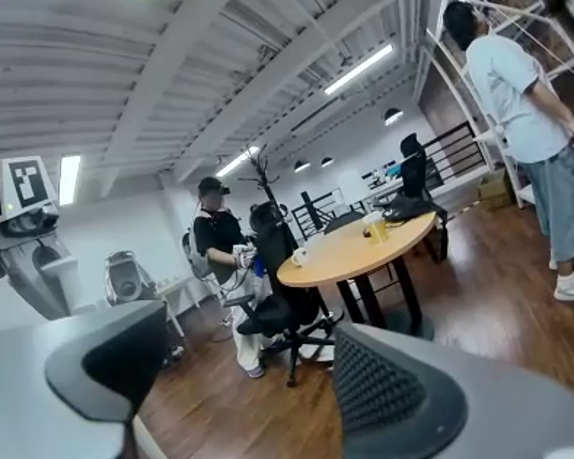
Question: the camera and the spot at pixel 268,12 more than 10ft apart? (Y/N)
Answer: N

Question: Which would the camera see as farther away: the spot at pixel 284,228 or the spot at pixel 159,120?
Answer: the spot at pixel 159,120

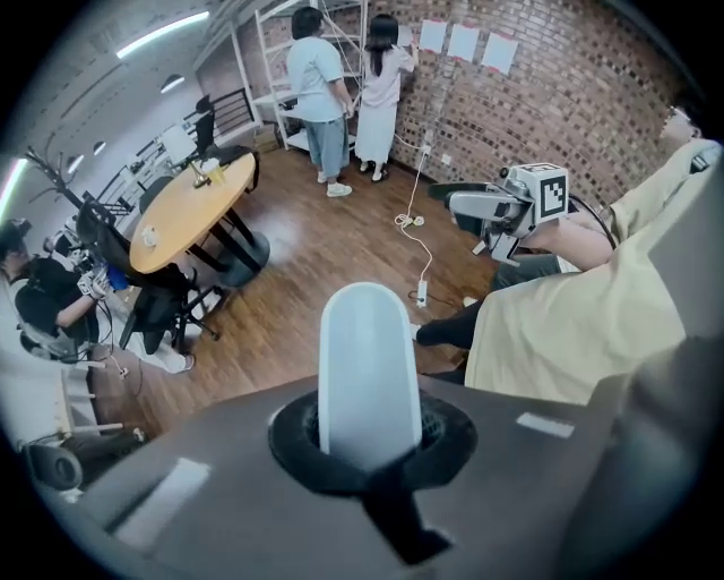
Question: the camera and the spot at pixel 492,188 more than 0.5ft apart? (Y/N)
Answer: Y

Question: Which would the camera see as farther away: the spot at pixel 233,215 or the spot at pixel 287,169?
Answer: the spot at pixel 287,169

